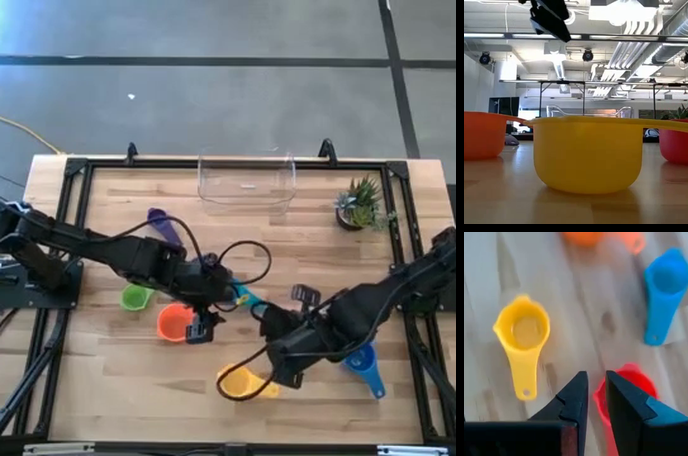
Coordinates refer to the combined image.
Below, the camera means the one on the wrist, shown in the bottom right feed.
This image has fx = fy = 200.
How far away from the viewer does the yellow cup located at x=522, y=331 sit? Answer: 307 mm
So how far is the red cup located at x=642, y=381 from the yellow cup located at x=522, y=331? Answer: 186 mm
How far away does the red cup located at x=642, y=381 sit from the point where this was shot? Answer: 264 mm
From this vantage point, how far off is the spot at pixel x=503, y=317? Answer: 281 mm
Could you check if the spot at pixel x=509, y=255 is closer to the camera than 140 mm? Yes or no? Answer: No
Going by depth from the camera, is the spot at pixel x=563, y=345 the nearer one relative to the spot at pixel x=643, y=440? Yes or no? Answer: No
